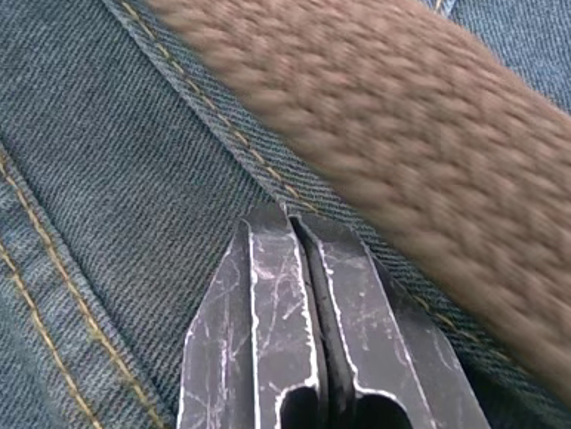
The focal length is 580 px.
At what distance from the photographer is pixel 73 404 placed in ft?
0.292

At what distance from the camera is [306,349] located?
6.4 centimetres

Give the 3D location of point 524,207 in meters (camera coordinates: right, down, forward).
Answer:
(0.033, -0.001, 0.081)

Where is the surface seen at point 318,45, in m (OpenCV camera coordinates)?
(0.005, -0.027, 0.092)

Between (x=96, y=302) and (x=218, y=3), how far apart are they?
0.053 metres

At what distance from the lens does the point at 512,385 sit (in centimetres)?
8.1

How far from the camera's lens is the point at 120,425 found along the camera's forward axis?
0.286ft

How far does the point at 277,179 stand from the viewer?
10.2cm

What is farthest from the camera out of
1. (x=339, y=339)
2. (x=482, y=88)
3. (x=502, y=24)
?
(x=502, y=24)

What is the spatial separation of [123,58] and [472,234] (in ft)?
0.237

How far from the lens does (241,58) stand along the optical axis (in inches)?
3.57

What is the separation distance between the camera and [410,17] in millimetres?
96

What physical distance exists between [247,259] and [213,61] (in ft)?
0.114

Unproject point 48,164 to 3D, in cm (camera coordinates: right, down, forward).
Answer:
(-4.3, -0.9, 10.2)

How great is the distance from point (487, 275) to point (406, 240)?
0.011 m

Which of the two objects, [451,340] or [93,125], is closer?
[451,340]

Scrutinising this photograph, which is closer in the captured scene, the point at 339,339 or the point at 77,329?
the point at 339,339

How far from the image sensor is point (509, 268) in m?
0.078

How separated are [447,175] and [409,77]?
16 millimetres

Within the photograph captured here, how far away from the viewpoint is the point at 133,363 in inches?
3.57

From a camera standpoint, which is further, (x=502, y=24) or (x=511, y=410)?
(x=502, y=24)

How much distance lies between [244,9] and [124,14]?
0.101 ft

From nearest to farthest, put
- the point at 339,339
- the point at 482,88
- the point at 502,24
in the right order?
the point at 339,339 < the point at 482,88 < the point at 502,24
